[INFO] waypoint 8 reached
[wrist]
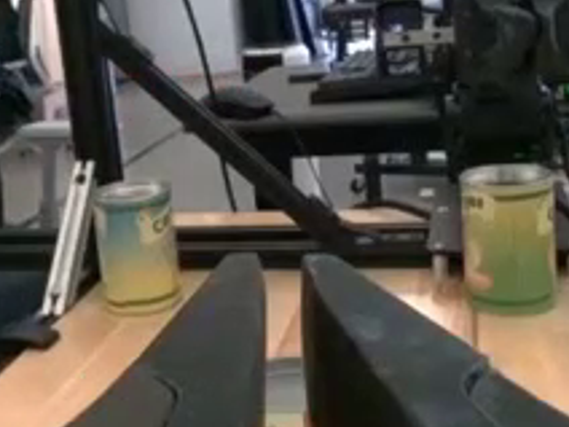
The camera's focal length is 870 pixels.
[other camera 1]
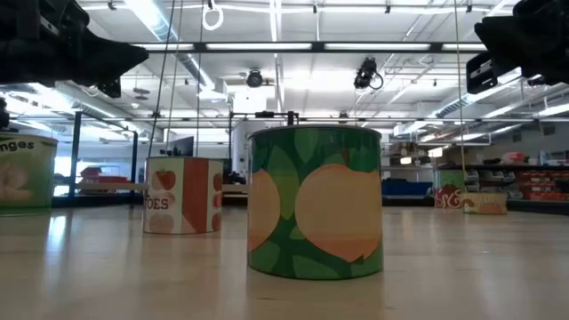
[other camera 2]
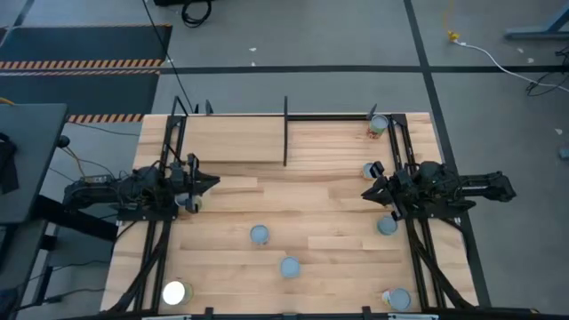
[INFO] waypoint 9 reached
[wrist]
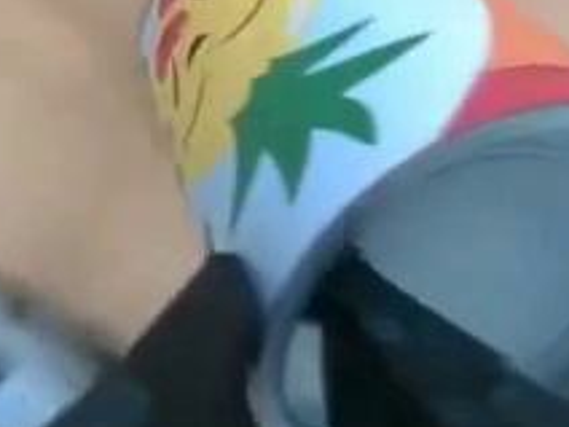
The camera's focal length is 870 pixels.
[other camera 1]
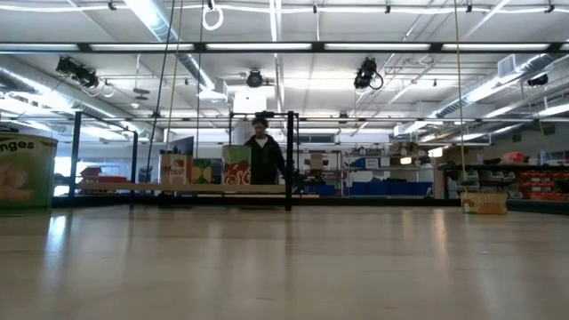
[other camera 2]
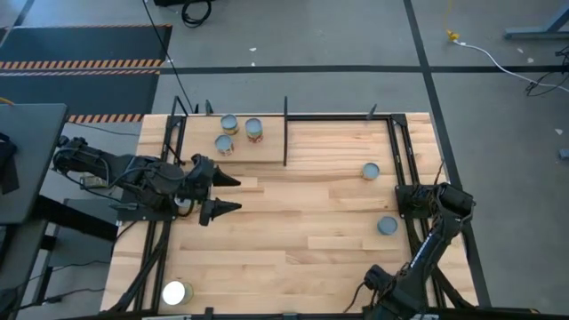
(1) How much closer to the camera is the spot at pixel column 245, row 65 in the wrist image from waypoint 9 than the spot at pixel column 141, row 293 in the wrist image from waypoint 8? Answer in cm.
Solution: 60.5 cm
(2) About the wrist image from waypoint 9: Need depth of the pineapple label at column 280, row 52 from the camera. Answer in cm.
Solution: ~11.1 cm
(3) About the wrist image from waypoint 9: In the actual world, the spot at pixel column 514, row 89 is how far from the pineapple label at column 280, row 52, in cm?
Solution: ~3.1 cm
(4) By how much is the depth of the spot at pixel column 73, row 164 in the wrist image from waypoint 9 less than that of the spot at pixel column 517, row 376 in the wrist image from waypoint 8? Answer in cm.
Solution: 40.9 cm
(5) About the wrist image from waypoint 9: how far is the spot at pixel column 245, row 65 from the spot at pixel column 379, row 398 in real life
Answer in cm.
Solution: ~5.1 cm
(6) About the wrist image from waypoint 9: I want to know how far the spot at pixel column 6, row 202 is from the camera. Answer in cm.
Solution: ~17.0 cm
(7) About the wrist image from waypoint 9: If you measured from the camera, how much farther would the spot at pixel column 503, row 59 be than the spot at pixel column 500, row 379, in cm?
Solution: ~2.4 cm
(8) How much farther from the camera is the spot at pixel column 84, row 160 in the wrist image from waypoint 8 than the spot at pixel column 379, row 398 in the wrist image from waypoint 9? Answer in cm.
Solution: 72.1 cm
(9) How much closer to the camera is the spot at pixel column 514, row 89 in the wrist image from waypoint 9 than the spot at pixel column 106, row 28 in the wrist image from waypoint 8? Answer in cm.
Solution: 67.4 cm
